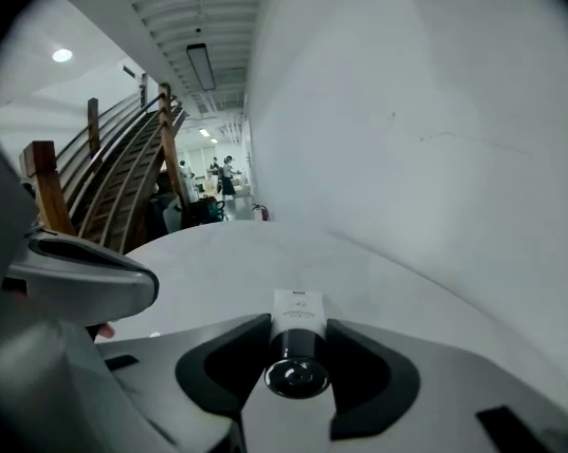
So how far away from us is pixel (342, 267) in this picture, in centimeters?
20.5 centimeters, roughly.
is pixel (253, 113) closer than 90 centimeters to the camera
no
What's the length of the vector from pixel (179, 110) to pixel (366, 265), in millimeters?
They're about 3326 millimeters apart.
